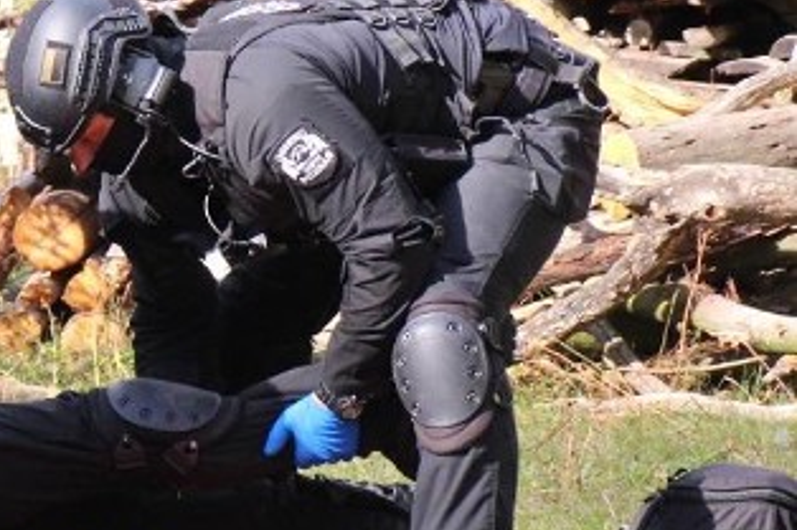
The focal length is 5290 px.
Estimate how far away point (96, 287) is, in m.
19.062
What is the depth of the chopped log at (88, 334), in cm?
1887.5
